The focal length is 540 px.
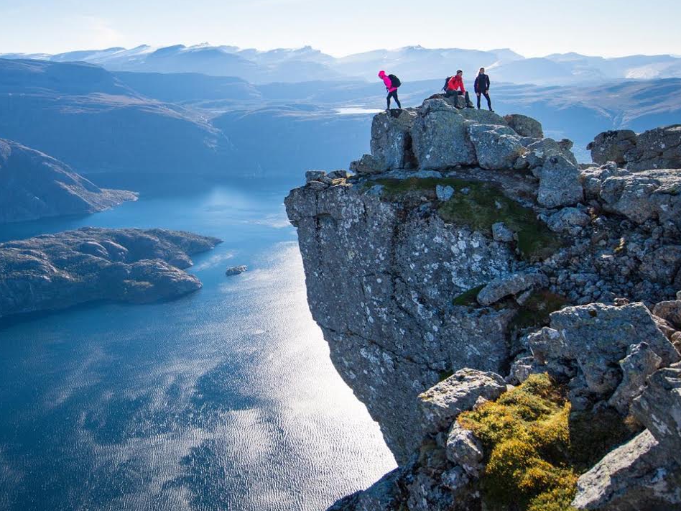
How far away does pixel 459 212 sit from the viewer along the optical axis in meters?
25.7

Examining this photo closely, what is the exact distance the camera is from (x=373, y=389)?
29.6m

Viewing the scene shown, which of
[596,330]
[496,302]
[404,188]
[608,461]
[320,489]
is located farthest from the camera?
[320,489]

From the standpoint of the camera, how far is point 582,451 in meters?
13.9

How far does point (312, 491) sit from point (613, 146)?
190 ft

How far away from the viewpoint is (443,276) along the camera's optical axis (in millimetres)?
25806

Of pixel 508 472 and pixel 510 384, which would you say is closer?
pixel 508 472

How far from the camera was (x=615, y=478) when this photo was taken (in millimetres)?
11823

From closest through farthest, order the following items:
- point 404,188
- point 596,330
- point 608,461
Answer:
point 608,461 → point 596,330 → point 404,188

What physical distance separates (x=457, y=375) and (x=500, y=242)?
8282mm

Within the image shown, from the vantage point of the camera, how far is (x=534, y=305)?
2131cm

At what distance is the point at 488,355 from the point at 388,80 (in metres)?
22.0

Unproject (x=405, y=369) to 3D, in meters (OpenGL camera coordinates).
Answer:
(2.99, -5.45, -27.26)

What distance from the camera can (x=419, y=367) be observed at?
26382mm

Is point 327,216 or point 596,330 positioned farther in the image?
point 327,216

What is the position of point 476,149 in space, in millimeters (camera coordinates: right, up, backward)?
(6885, 5544, -29114)

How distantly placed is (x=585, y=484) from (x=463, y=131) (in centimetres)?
2096

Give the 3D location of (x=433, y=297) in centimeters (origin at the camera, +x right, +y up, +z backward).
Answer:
(413, -190, -2597)

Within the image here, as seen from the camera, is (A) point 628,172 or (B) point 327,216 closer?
(A) point 628,172

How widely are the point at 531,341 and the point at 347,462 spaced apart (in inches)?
2613

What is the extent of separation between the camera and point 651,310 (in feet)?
59.8

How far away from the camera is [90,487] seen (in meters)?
71.4

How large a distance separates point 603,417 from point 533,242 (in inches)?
407
